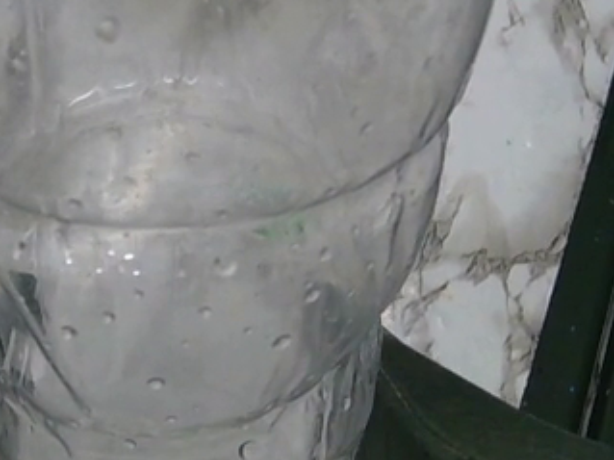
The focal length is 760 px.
how far away is the spot at (580, 62) from the camera in this shot
Give it in cm.

41.9

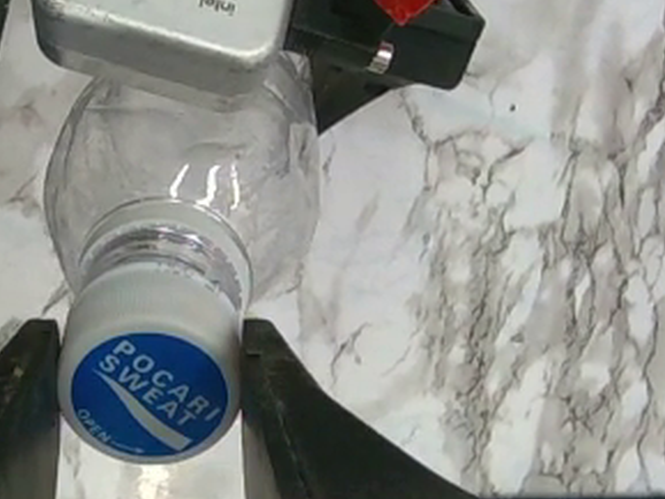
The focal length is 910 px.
how far away is the spot at (268, 451) from the camera in this shot
Give it in cm.

9.1

